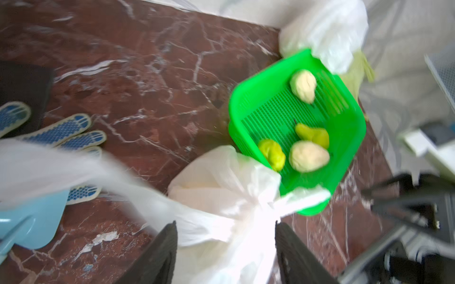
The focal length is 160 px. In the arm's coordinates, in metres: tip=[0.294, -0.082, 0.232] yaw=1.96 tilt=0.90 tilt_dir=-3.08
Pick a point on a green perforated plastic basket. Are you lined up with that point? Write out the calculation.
Green perforated plastic basket: pixel (266, 108)
Spot straight below the gripper: (180, 214)
Offset right in the image ~ 0.203 m
Offset up in the image ~ 0.249 m
Image right, in the arm's axes = (cos(yaw), sin(yaw)) = (cos(1.96), sin(1.96)) = (-0.379, 0.925)
Image up, in the arm's axes = (-sin(yaw), cos(yaw)) = (-0.925, -0.379)
Move = offset right * image right + offset up * image up = 0.203 * (-0.379, 0.925) + 0.249 * (-0.925, -0.379) = (-0.307, 0.093) m
Goal = tip + move = (0.294, -0.082) + (-0.307, 0.093) = (-0.013, 0.011) m
Distance to move = sqrt((-0.307)**2 + 0.093**2) = 0.321 m
Lined up (within 0.02 m)? 0.321 >= 0.02, so no
